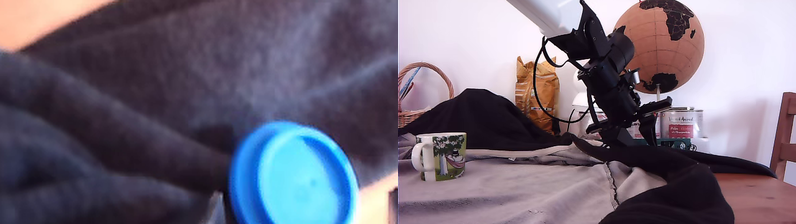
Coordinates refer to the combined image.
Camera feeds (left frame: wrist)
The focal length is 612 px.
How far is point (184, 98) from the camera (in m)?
0.140
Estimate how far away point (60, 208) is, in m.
0.116
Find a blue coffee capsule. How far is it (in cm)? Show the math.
Position in the image: (294, 194)
Endpoints: (228, 180), (355, 212)
Apparent span = √((355 - 228)² + (212 - 180)²) = 131 px
Real span ≈ 3.1 cm
Depth = focal length × real span / apparent span = 612 × 3.1 / 131 = 14.5 cm
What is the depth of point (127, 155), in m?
0.132
